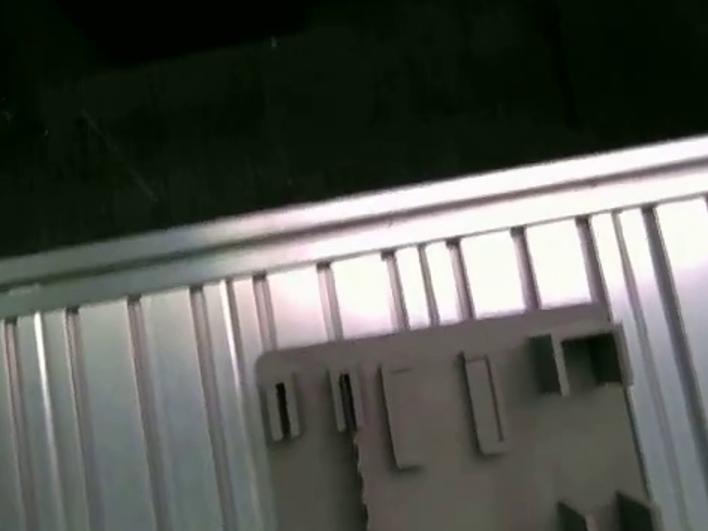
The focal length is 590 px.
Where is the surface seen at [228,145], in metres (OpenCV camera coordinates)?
(-0.244, -0.231, 1.148)

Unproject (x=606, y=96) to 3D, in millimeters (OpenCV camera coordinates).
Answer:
(482, -322, 1154)

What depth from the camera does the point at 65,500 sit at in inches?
13.32

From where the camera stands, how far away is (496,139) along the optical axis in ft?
3.737

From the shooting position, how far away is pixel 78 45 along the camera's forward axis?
1.182 m

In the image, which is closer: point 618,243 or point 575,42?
point 618,243

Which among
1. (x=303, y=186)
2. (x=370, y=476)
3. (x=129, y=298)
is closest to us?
(x=370, y=476)

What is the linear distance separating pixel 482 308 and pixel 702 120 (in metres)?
1.020

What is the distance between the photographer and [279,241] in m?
0.363

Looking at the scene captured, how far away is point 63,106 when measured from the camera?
116.1cm

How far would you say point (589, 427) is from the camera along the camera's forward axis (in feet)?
1.107

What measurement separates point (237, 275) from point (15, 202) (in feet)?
3.210

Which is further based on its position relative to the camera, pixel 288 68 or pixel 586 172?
pixel 288 68

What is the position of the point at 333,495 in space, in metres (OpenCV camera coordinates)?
(-0.012, 0.132, 0.332)

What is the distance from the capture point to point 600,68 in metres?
1.167

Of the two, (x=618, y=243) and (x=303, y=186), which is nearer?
(x=618, y=243)

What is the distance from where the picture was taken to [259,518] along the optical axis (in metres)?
0.337

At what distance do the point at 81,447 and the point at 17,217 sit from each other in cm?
94.4

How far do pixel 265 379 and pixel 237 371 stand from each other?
1.17 inches

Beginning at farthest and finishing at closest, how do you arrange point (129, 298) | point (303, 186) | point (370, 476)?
point (303, 186) > point (129, 298) > point (370, 476)

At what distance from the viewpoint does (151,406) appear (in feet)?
1.138

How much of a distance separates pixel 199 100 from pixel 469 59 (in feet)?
1.742

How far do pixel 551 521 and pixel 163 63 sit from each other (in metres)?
1.114
